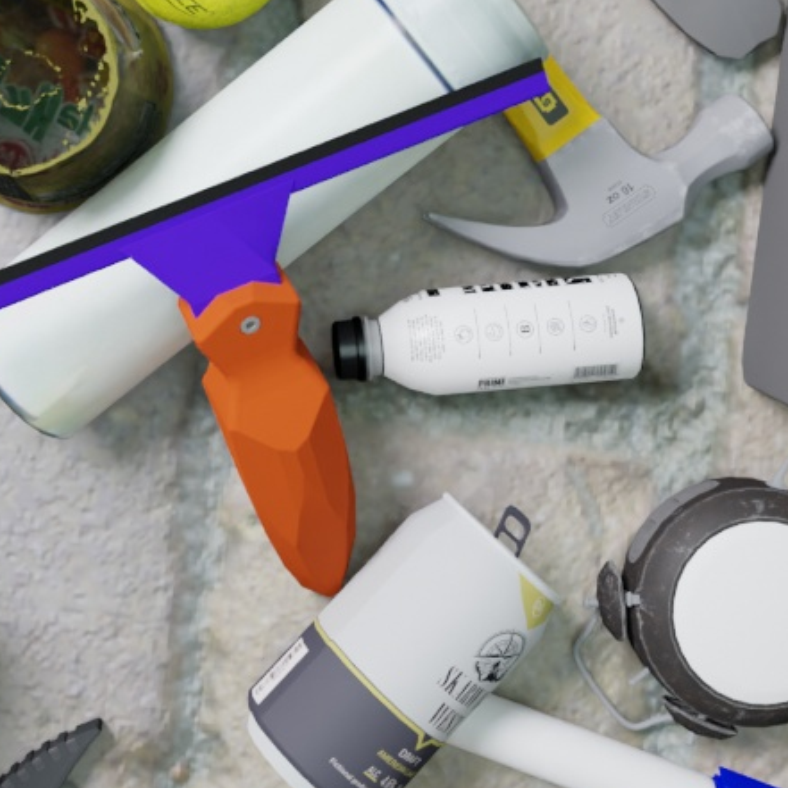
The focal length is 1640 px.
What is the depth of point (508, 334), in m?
0.605
